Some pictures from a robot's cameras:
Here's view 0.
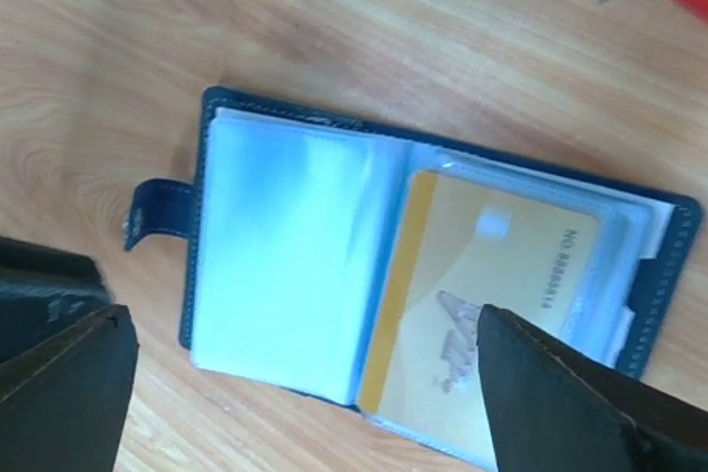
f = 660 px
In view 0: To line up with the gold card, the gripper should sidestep right.
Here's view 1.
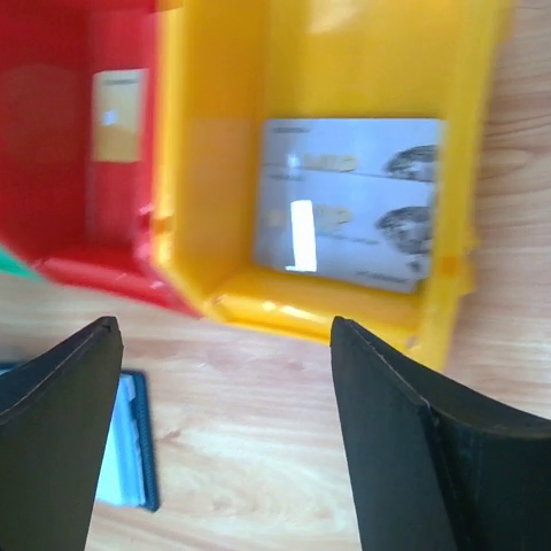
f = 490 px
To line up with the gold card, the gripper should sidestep left.
